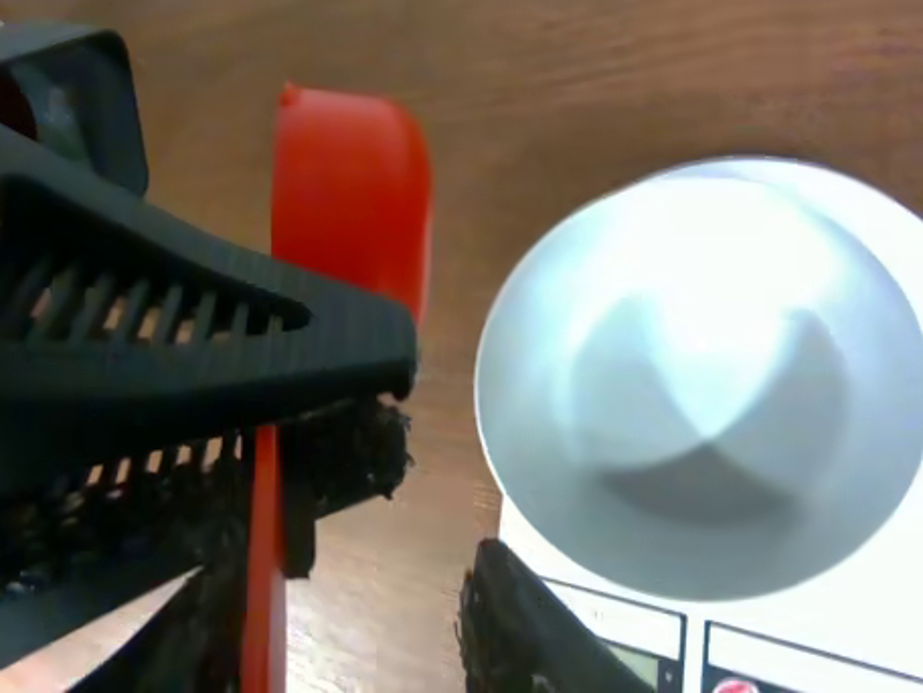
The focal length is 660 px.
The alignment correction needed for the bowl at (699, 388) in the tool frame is 109 mm to the right and 38 mm down.
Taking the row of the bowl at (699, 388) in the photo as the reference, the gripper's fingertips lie below it.
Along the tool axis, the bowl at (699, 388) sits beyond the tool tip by 119 mm.
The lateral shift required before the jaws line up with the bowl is 109 mm to the right.
